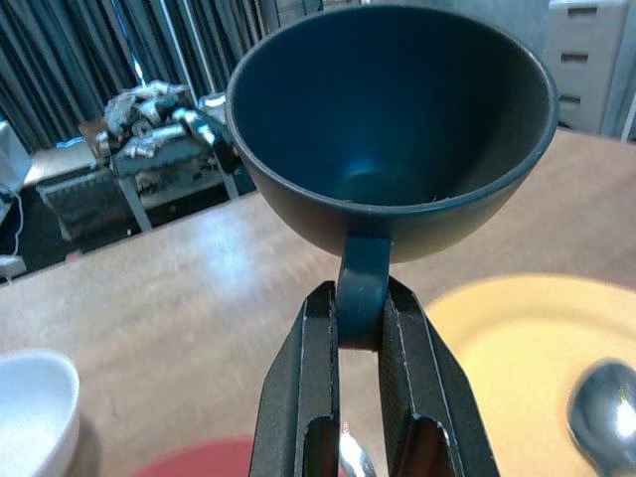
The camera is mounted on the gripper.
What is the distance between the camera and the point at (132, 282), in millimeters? It's roughly 455 millimeters from the lens.
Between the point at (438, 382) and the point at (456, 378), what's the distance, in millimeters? I get 4 millimeters.
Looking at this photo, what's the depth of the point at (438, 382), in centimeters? I'd estimate 7.1 centimeters.
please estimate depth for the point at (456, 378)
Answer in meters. Around 0.073 meters.
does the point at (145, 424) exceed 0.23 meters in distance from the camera Yes.
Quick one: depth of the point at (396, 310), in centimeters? I'd say 8.8 centimeters.
